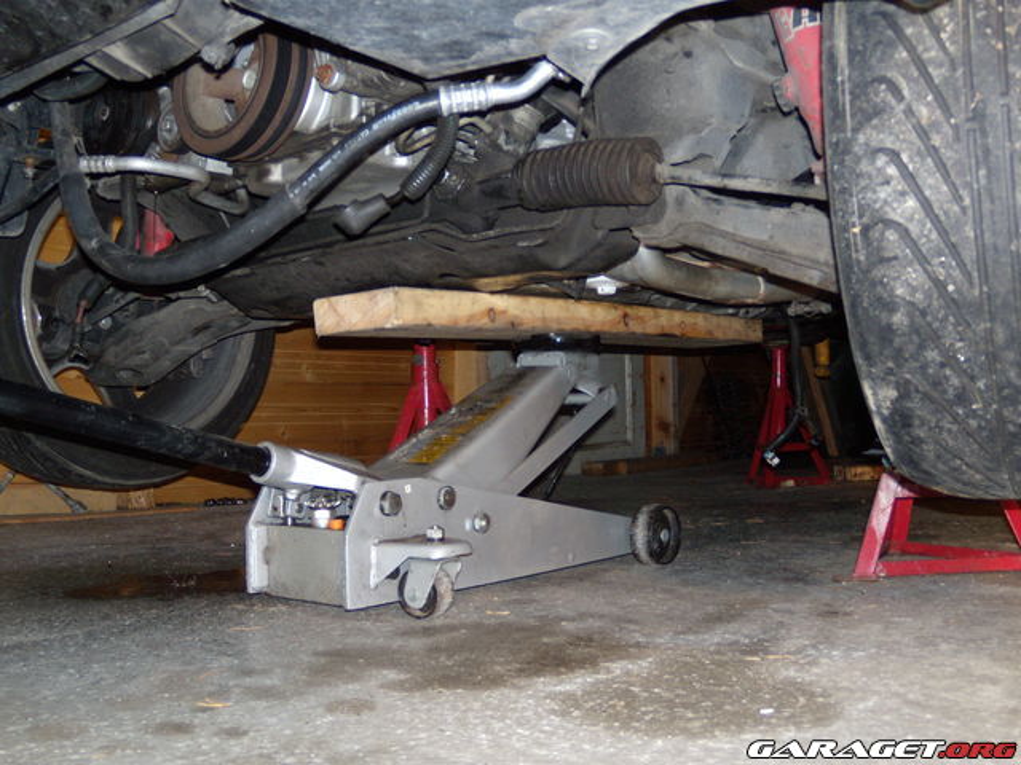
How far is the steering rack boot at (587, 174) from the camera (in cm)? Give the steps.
Edges: (512, 177), (658, 169)
Physical size ≈ 13.6 cm
Apparent size = √((658 − 512)² + (177 − 169)²) = 146 px
Focal length ≈ 1060 px
Distance from the camera = focal length × physical size ÷ apparent size = 1060 × 13.6 ÷ 146 = 98.7 cm
